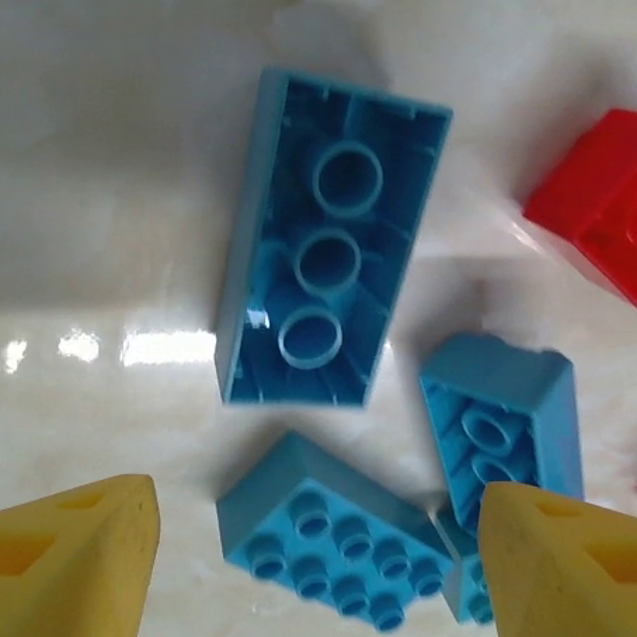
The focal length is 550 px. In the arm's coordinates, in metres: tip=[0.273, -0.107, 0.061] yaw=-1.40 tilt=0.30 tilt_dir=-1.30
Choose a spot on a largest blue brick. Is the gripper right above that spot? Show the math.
Largest blue brick: pixel (329, 296)
Going straight down, the gripper lands at: (284, 418)
Offset right in the picture ≈ 0.011 m
Offset up in the picture ≈ 0.023 m
Picture right, in the arm's axes = (cos(yaw), sin(yaw)) = (cos(-1.40), sin(-1.40)) = (0.170, -0.985)
Picture up, in the arm's axes = (-sin(yaw), cos(yaw)) = (0.985, 0.170)
Move = offset right × picture right + offset up × picture up = 0.011 × (0.170, -0.985) + 0.023 × (0.985, 0.170) = (0.025, -0.007) m
Target = tip + move = (0.273, -0.107) + (0.025, -0.007) = (0.298, -0.114) m
Length of the move = √(0.025² + (-0.007)²) = 0.026 m
Lined up (within 0.02 m)? 0.026 ≥ 0.02, so no
